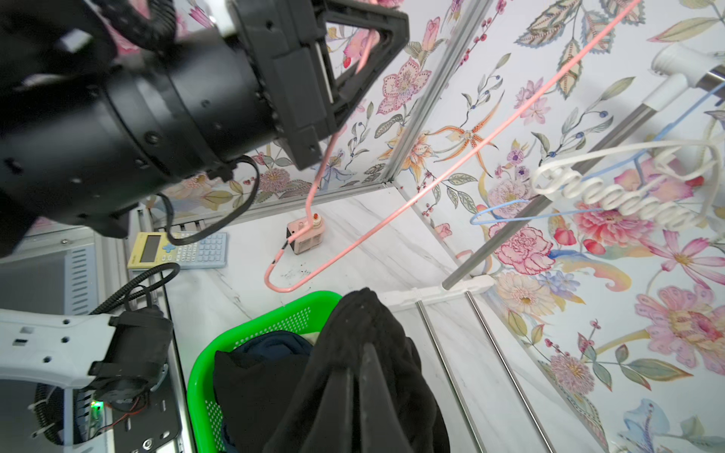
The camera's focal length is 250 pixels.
[request] Tell which is farther away: the spot at <588, 199> or the spot at <311, 281>. Tell me briefly.
[reply] The spot at <311, 281>, I'd say.
[request] Is the spot at <125, 34> more remote from the camera than the spot at <491, 317>? Write 1 for yes and 0 for no.
[reply] 0
[request] Report the depth value at the spot at <612, 320>. Use cm. Tell me briefly.
[reply] The depth is 55.0 cm.
[request] Given 40 cm, is the spot at <303, 237> nearer the camera than that? Write 1 for yes and 0 for no.
[reply] 0
[request] Please give distance of the spot at <588, 199> from the spot at <634, 402>. Use cm. Tell me briefly.
[reply] I'd say 54.6 cm.
